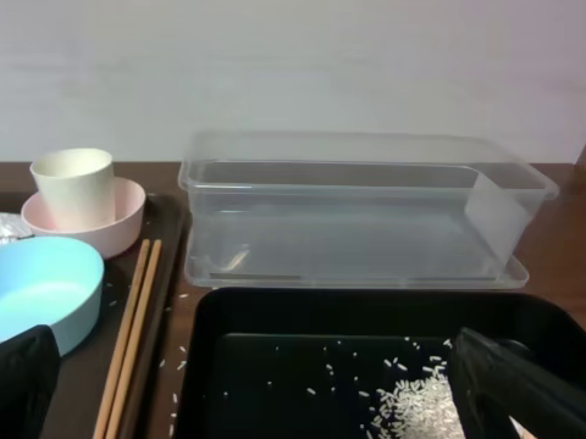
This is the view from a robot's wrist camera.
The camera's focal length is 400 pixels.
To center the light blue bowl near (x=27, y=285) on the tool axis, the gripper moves 194 mm left and 126 mm down.
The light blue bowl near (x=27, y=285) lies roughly 315 mm from the fingertips.
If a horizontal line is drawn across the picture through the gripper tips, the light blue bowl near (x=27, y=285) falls above it.
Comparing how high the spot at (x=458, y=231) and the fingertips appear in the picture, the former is higher.
